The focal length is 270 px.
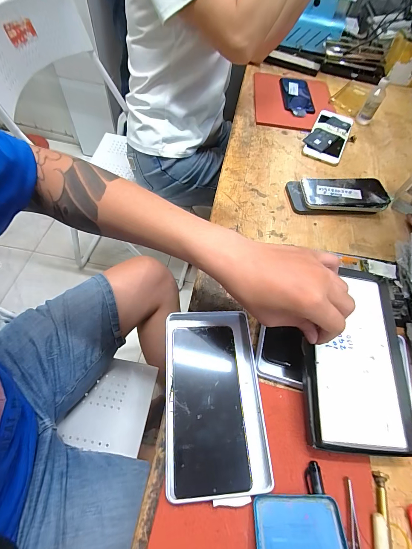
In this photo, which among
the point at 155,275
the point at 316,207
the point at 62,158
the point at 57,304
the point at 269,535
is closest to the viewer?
the point at 269,535

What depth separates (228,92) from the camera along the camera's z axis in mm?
754

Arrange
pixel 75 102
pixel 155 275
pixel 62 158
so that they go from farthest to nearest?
1. pixel 75 102
2. pixel 155 275
3. pixel 62 158

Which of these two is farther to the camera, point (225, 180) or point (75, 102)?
point (75, 102)

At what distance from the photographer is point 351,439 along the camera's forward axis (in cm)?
26.5

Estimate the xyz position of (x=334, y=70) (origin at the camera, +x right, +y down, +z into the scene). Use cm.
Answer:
(34.2, -54.3, 71.0)

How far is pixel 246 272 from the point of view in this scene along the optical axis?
246 millimetres

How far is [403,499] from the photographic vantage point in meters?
0.265

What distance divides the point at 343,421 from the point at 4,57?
0.922 meters

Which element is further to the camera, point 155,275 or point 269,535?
point 155,275

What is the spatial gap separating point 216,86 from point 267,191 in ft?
1.139

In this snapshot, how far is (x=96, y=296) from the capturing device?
530 mm

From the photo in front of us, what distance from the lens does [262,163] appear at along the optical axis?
515mm

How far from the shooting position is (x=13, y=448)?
336mm

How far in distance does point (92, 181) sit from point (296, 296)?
233 millimetres

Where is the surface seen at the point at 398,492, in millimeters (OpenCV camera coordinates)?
(193, 219, 268)

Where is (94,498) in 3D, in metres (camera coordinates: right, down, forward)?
(-0.161, 0.324, 0.387)

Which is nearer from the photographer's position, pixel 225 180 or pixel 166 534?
pixel 166 534

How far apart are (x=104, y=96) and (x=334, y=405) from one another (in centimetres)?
145.2

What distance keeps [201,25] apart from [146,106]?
0.207m

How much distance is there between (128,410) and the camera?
54.3cm

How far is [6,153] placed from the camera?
0.828ft

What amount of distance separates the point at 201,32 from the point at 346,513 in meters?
0.744
